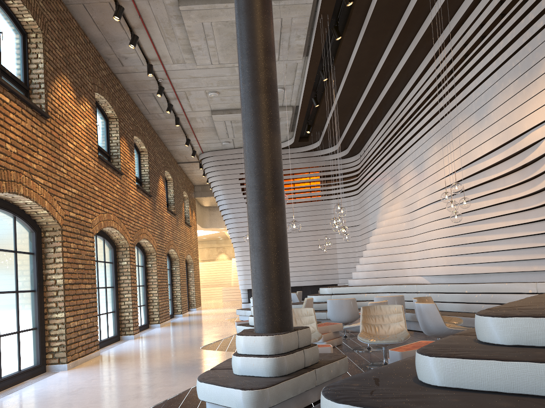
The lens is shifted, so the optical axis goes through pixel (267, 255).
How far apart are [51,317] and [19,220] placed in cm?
157

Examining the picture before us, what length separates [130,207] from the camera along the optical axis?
11448mm

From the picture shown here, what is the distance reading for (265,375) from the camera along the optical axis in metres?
4.09

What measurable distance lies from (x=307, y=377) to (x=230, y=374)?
70 cm

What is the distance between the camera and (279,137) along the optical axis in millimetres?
4520

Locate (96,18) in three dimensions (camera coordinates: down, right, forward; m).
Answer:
(-4.30, -3.10, 8.54)

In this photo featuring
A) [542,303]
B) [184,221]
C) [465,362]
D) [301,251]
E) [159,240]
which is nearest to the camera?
[465,362]

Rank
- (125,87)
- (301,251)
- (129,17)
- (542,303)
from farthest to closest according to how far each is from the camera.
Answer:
(301,251), (125,87), (129,17), (542,303)

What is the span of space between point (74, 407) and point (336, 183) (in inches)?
530

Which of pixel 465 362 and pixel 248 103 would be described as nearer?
pixel 465 362

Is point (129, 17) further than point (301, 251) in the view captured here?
No

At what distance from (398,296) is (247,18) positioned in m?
5.84

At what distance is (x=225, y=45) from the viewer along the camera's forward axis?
31.2 ft

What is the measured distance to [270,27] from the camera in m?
4.56

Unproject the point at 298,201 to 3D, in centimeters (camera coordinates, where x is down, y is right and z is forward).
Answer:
(-193, 116, 1707)

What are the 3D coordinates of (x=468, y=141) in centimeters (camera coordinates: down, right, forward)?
(-183, 324, 755)

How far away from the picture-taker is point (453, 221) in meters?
6.77

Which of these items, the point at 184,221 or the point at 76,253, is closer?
the point at 76,253

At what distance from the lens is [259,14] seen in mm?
4491

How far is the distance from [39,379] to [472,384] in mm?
6164

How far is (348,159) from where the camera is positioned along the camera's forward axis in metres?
16.9

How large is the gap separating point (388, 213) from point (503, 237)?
4.48 meters

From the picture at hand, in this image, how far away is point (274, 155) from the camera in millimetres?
4445
